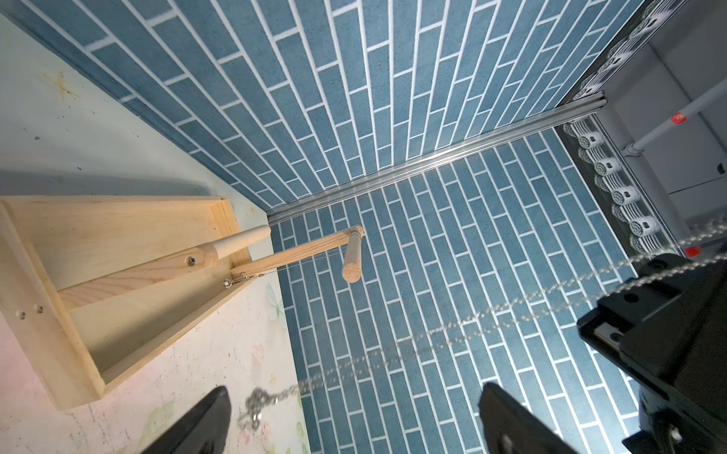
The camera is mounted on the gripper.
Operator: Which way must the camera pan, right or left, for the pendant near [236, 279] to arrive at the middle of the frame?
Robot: left
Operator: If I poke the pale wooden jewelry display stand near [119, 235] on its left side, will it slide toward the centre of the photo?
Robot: yes
